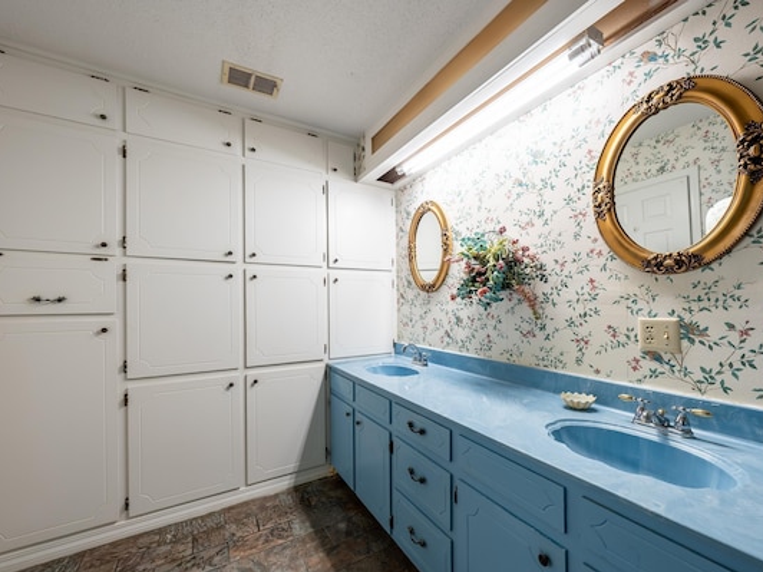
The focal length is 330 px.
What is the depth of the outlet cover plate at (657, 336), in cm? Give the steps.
Endpoints: (638, 336), (680, 336)
True span ≈ 15.1 cm
Span in the image = 680 - 638 = 42 px
Depth = focal length · true span / span in the image = 330 · 15.1 / 42 = 118.6 cm
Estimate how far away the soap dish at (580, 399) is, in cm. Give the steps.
Endpoints: (560, 397), (595, 400)
True span ≈ 14.0 cm
Span in the image = √((595 - 560)² + (400 - 397)²) = 35 px
Depth = focal length · true span / span in the image = 330 · 14.0 / 35 = 132.0 cm
